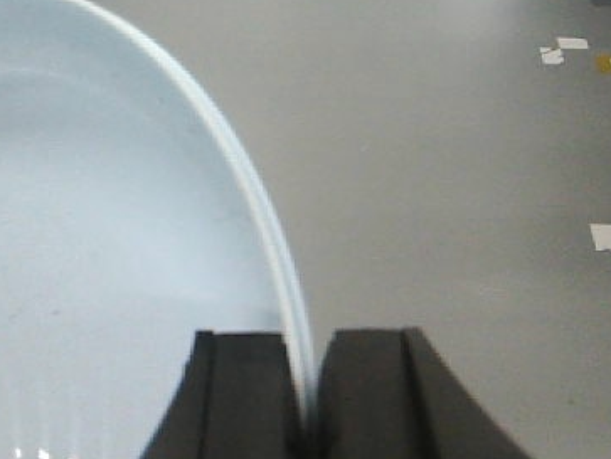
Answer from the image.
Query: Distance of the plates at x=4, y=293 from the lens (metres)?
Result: approx. 0.20 metres
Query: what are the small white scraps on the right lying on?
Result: the grey surface
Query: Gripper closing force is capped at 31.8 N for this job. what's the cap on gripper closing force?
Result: The gripper closing force is capped at 31.8 N.
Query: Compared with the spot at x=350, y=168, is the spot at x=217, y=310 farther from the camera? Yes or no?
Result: no
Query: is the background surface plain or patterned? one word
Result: plain
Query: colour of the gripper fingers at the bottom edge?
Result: black
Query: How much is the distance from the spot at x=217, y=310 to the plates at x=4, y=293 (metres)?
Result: approx. 0.06 metres
